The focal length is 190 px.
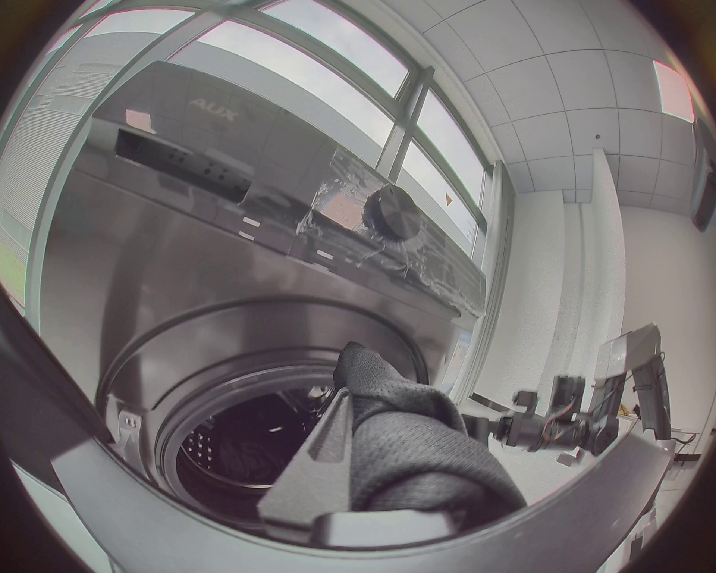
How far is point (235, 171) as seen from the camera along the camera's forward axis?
106mm

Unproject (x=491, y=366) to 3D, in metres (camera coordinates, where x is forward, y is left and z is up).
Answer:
(1.926, -1.586, -0.960)

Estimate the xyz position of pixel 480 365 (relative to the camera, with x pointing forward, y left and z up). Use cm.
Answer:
(190.2, -140.9, -91.7)

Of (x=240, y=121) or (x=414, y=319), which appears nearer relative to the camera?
(x=240, y=121)

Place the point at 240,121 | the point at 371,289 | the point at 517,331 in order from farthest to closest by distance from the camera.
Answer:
the point at 517,331 → the point at 371,289 → the point at 240,121

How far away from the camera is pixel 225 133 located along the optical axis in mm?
98

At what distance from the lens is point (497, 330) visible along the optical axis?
6.600 feet

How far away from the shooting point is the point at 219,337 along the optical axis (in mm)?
128

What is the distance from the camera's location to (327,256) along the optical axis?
0.159m

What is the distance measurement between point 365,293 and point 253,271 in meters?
0.102

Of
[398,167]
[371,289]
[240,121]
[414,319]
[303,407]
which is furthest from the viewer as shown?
[398,167]

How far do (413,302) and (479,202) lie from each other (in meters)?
2.462

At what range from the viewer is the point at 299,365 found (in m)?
0.168

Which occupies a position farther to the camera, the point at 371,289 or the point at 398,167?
the point at 398,167

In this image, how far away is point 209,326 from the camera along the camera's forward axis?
122 millimetres

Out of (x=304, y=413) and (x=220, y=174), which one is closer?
(x=220, y=174)

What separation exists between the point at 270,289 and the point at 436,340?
0.236 metres

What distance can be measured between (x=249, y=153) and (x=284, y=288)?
0.340 ft

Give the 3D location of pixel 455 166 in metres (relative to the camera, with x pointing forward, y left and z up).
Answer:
(1.573, -0.938, 1.148)

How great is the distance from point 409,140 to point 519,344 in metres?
2.326

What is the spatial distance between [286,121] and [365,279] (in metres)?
0.158

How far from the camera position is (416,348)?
24.5cm

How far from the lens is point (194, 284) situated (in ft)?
0.362
